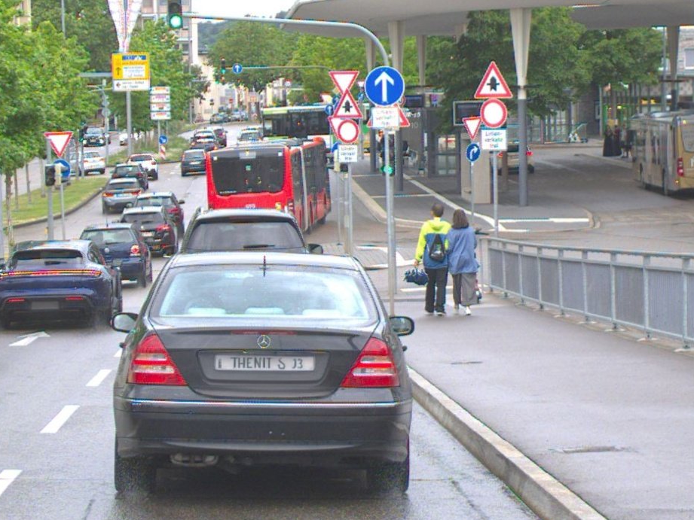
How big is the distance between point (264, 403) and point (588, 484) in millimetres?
1821

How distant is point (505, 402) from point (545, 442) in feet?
12.0

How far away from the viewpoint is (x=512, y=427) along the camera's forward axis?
18.0 meters

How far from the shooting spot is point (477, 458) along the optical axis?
17.4m

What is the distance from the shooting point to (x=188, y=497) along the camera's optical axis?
14.4 metres

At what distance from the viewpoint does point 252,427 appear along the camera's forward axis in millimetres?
13609

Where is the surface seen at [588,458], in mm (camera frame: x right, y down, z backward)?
(1429, 1171, -15310)

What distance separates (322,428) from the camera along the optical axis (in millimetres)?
13661

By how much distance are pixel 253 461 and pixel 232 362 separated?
55 cm

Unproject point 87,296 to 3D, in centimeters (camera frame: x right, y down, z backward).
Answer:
(-398, 55, -3951)

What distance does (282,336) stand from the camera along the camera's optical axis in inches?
538

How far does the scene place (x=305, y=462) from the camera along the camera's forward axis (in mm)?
13689

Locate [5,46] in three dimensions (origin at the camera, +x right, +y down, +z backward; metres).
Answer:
(-7.35, -4.58, -55.42)

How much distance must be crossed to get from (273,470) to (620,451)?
2905 mm

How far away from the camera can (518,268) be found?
4540 centimetres

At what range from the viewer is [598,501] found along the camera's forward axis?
1317 centimetres

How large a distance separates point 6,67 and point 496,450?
39.7m

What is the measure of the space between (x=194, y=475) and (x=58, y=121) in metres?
50.5
